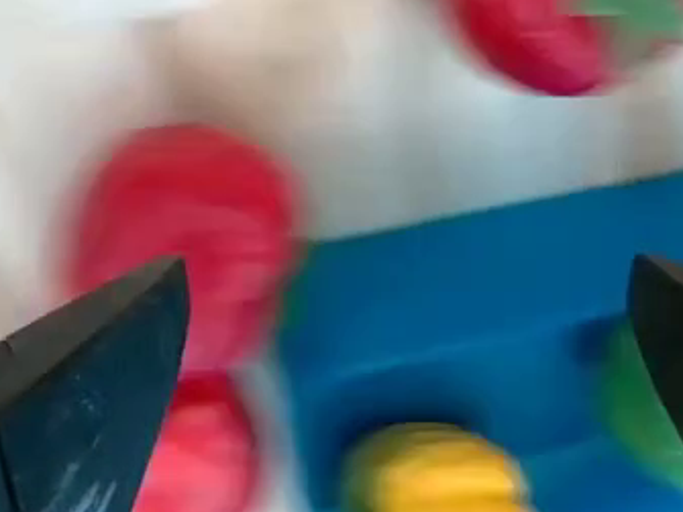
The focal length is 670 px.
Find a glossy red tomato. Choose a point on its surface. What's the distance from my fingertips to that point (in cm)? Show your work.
Where the fingertips would meet: pixel (413, 285), depth ~ 10.9 cm
Glossy red tomato: pixel (188, 192), depth ~ 16.6 cm
Forward = object depth - fingertip depth = 16.6 - 10.9 = 5.7 cm
Right of the fingertips ~ -5.0 cm
Down from the fingertips ~ -1.3 cm
Distance = sqrt(forward**2 + right**2 + down**2) = sqrt(5.7**2 + (-5.0)**2 + (-1.3)**2) = 7.7 cm
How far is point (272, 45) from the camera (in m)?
0.198
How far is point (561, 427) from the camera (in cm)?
33.4
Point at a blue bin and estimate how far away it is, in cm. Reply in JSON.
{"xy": [455, 313], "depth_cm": 19.8}
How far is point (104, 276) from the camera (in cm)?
16.9
